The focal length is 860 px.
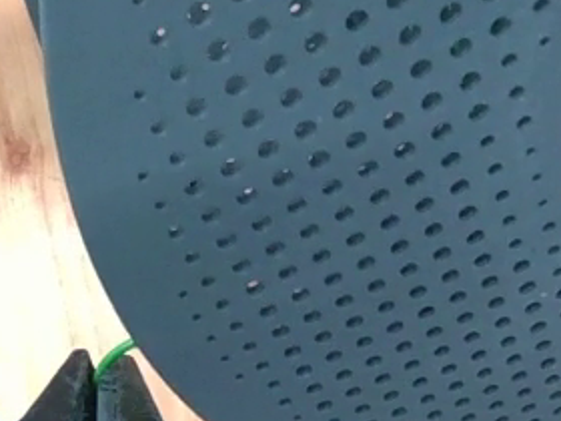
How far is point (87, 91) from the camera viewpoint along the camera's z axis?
0.09 meters

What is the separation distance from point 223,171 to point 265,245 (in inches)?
0.45

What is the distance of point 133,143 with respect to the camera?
0.09m

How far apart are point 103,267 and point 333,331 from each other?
33 millimetres

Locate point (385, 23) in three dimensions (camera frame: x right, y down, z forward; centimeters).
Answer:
(1.0, -1.9, 9.1)

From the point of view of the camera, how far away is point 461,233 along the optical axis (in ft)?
0.36

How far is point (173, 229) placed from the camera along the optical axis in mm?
100

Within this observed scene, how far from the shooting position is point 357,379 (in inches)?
4.80

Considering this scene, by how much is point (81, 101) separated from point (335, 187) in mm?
32

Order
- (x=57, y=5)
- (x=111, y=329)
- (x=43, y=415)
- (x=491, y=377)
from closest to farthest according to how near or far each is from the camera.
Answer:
(x=57, y=5), (x=43, y=415), (x=491, y=377), (x=111, y=329)

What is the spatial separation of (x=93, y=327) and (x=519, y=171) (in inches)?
9.96

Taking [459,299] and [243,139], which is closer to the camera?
[243,139]

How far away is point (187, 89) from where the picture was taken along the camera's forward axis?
89 mm

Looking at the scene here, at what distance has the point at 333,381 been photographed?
12.1 centimetres

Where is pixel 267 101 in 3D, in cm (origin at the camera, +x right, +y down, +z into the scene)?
(-0.2, -1.1, 9.2)

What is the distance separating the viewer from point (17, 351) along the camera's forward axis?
0.33 m

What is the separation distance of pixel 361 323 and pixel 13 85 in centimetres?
27.7

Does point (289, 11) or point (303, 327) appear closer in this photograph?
point (289, 11)

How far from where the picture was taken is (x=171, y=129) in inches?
3.58

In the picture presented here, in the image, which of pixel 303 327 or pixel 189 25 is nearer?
pixel 189 25

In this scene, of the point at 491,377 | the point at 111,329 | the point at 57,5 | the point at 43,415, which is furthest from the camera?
the point at 111,329

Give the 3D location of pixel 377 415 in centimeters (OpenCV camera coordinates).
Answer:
(1.4, 3.0, 12.8)

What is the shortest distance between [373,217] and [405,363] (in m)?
0.03
